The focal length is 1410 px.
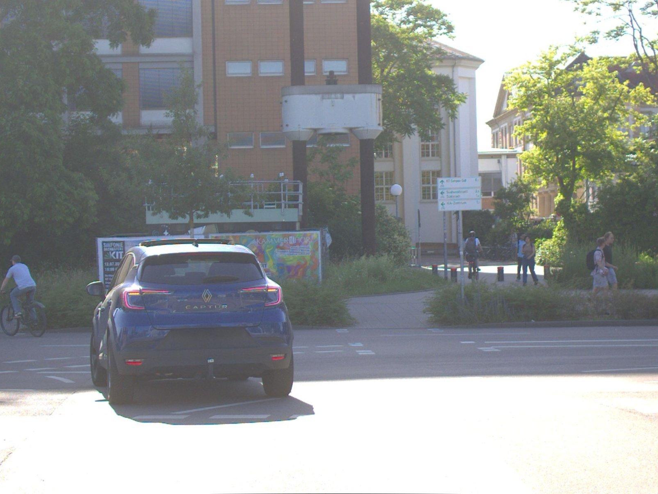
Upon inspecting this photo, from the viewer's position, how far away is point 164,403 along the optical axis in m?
13.8

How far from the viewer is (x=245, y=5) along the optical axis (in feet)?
234

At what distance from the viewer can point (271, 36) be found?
71280 millimetres

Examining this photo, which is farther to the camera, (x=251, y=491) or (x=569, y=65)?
(x=569, y=65)

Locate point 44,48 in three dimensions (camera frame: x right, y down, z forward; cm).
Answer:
(-936, -648, 4631)

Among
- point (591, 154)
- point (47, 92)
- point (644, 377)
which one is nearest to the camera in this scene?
point (644, 377)

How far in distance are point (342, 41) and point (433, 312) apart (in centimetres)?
3818

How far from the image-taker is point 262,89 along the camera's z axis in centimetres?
7128

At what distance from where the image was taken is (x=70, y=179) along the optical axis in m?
45.9

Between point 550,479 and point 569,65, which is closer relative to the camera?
point 550,479

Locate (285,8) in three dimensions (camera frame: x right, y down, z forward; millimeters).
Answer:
(-2216, -11993, 71341)

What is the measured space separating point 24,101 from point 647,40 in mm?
30768

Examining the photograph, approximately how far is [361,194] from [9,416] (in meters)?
47.6

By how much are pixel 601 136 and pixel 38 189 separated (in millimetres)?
31831

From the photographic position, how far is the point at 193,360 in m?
12.9

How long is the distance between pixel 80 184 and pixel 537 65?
3191cm

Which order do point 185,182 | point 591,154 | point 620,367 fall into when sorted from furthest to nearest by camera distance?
point 591,154, point 185,182, point 620,367

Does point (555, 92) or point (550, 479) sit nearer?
point (550, 479)

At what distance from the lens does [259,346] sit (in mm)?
13024

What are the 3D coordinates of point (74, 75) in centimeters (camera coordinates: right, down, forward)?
(-841, -562, 4656)

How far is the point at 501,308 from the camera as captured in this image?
104 feet

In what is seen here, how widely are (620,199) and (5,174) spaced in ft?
97.1

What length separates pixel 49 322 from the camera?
3149 cm
